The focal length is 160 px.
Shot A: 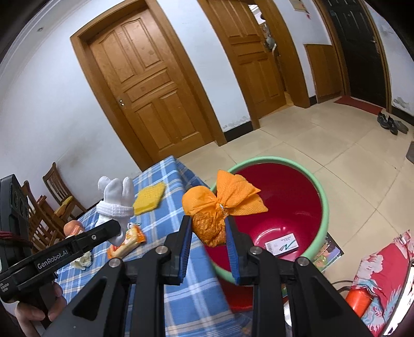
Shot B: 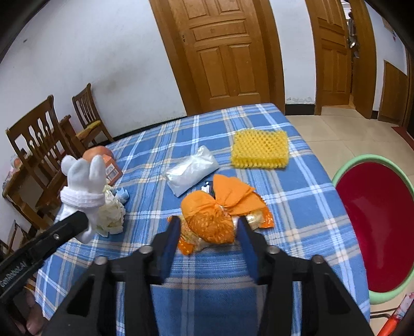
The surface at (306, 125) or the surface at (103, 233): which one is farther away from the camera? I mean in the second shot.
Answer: surface at (306, 125)
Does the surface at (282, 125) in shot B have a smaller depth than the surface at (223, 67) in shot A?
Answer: Yes
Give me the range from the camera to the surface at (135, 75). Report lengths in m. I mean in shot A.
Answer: 1.29
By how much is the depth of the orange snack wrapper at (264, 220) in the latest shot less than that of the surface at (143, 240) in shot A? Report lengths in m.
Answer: 0.11
